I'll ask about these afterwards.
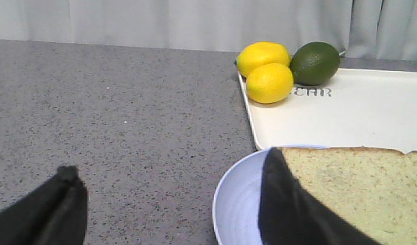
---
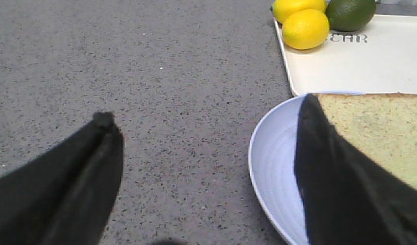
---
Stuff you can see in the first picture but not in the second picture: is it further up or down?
Up.

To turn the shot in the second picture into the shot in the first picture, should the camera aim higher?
Yes.

